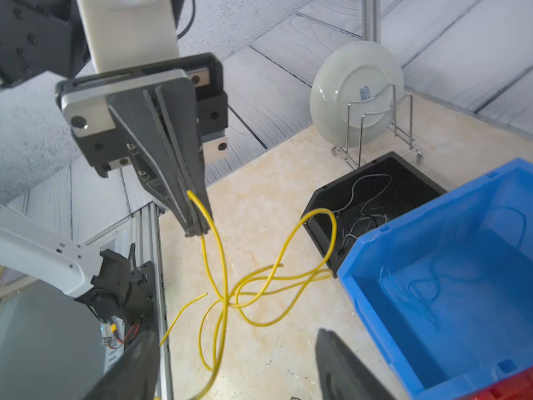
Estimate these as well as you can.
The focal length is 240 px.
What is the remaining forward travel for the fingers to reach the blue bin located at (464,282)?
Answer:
That'd be 177 mm.
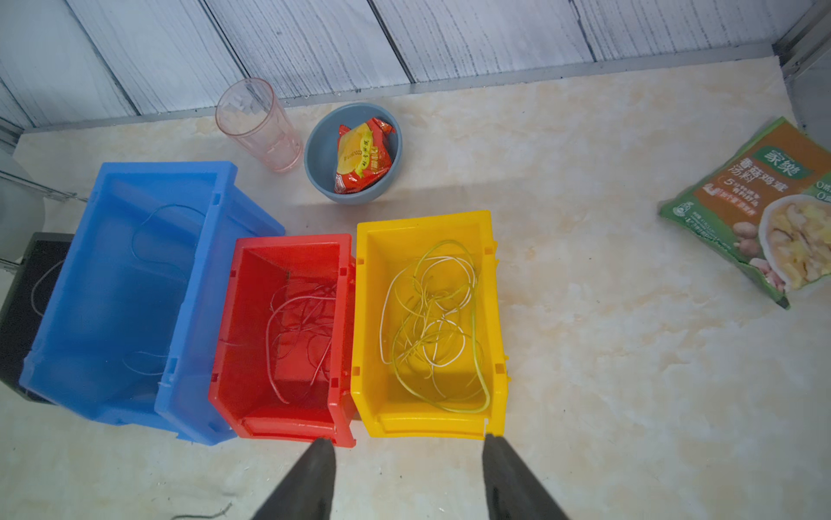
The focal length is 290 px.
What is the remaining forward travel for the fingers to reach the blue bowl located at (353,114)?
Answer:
That'd be 331 mm.
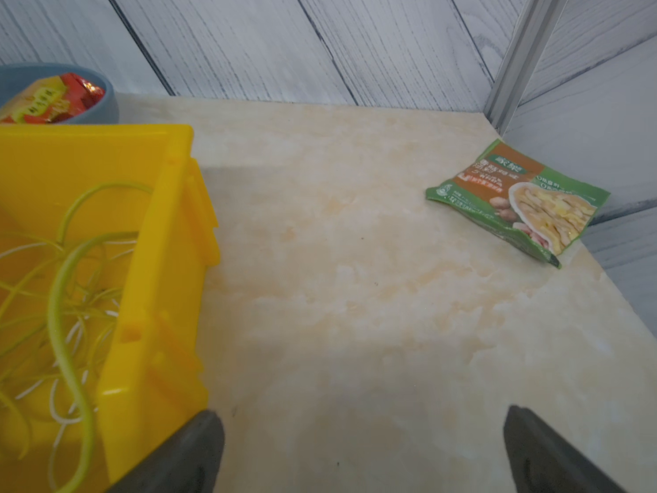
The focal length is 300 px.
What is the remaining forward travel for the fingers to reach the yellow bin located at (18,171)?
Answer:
That'd be 89 mm.
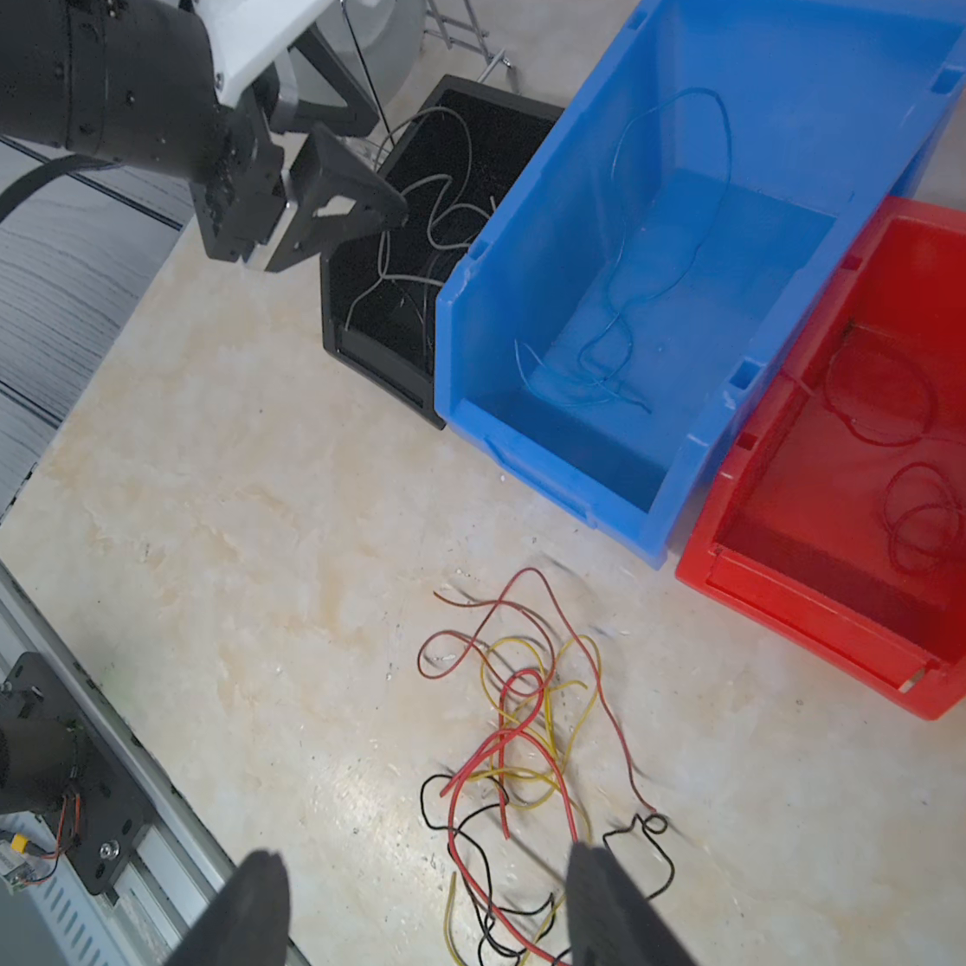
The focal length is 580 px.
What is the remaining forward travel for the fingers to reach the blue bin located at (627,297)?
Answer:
That'd be 337 mm.
